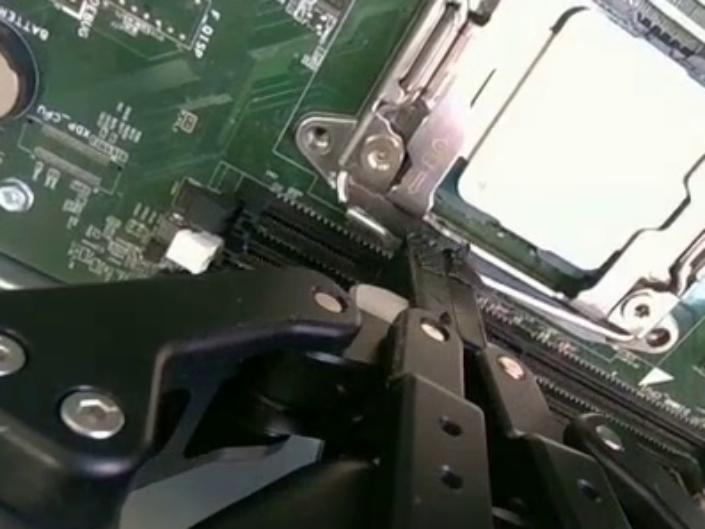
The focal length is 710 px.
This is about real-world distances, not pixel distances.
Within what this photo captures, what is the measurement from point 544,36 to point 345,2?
0.04m

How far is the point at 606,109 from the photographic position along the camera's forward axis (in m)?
0.14

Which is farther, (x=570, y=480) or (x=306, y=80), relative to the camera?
(x=306, y=80)

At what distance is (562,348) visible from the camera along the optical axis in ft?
0.56

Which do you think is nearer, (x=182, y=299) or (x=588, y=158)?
(x=182, y=299)

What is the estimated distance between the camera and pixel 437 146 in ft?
0.47

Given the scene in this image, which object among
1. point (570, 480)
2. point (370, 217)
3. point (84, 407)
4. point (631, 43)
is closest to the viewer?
point (84, 407)

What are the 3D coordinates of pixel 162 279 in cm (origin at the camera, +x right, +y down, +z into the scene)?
(-2.6, 0.2, 9.7)

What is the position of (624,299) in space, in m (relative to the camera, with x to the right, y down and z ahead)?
(0.062, 0.008, 0.158)

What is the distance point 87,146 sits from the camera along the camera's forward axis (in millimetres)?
154

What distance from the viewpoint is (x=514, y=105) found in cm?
13.8

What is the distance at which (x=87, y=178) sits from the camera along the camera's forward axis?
15.8 cm

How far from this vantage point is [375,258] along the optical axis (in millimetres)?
162

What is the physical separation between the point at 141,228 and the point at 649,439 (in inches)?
5.41

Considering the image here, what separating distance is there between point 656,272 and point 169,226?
0.361ft

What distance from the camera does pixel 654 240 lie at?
0.15m

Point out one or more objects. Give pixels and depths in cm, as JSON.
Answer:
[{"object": "green motherboard", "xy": [167, 9], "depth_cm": 14.1}]
